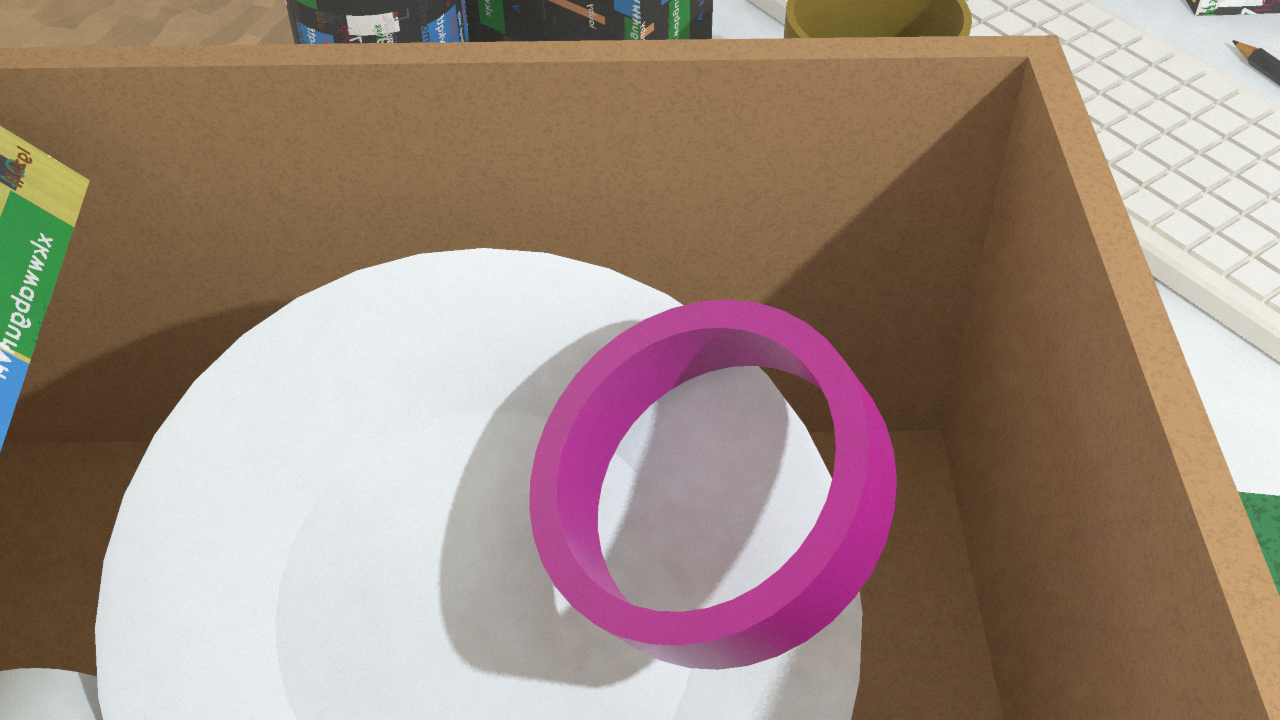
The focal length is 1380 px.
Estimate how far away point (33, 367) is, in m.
0.493
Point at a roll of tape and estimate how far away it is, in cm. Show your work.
Location: (625, 398)
Opposite edges: (569, 603), (854, 375)
Span in pixels = sqrt((854 - 569)**2 + (603 - 375)**2) = 365 px
Real span ~ 9.1 cm
Distance = focal length * real span / span in pixels = 1380 * 9.1 / 365 = 34.4 cm
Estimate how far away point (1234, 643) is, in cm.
27.0
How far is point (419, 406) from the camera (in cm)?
39.7
